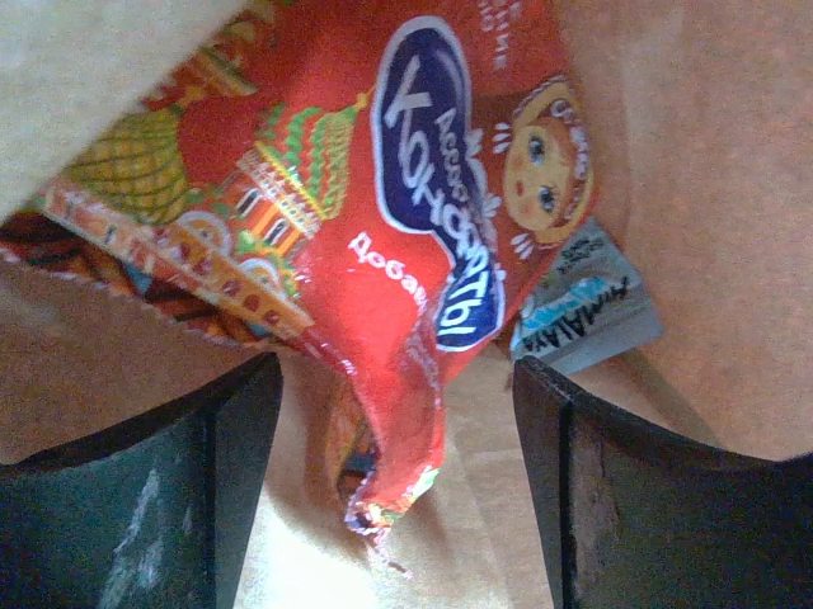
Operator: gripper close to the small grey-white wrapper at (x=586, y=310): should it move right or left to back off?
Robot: left
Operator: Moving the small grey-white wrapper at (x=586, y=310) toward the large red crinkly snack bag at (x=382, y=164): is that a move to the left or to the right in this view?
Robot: left
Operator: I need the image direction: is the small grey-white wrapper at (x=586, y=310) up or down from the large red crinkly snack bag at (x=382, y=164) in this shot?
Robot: down
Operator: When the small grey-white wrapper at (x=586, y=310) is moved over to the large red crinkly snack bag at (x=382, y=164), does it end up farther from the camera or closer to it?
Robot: closer
